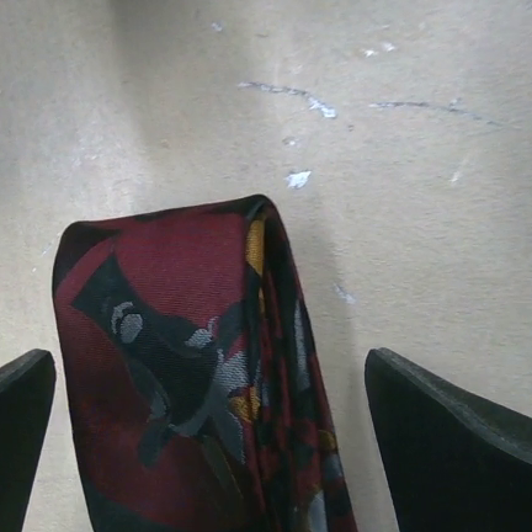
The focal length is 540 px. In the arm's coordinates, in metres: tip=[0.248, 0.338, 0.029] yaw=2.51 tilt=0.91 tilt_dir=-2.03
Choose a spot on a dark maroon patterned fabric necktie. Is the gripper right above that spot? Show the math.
Dark maroon patterned fabric necktie: pixel (221, 511)
Where the gripper would land: (208, 359)
Gap right in the picture: about 0.010 m
Gap up in the picture: about -0.030 m
Picture right, in the arm's axes = (cos(yaw), sin(yaw)) = (cos(2.51), sin(2.51)) = (-0.807, 0.590)
Picture up, in the arm's axes = (-sin(yaw), cos(yaw)) = (-0.590, -0.807)
Move = gap right * picture right + gap up * picture up = 0.010 * (-0.807, 0.590) + (-0.030) * (-0.590, -0.807) = (0.010, 0.030) m
Target = tip + move = (0.248, 0.338) + (0.010, 0.030) = (0.258, 0.368) m
Distance to move = sqrt(0.010^2 + 0.030^2) = 0.032 m
Lined up (within 0.02 m)? 0.032 >= 0.02, so no
